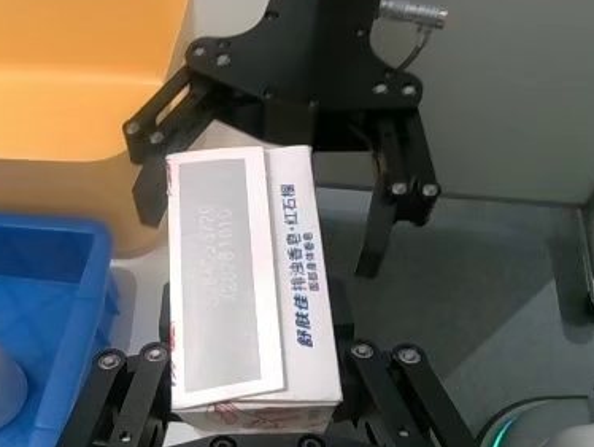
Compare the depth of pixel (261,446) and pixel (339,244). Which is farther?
pixel (339,244)
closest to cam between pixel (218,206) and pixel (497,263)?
pixel (218,206)
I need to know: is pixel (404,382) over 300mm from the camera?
no
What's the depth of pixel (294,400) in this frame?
approximately 134mm
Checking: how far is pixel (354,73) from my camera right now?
approximately 228mm
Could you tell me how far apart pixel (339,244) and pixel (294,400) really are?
approximately 1274mm
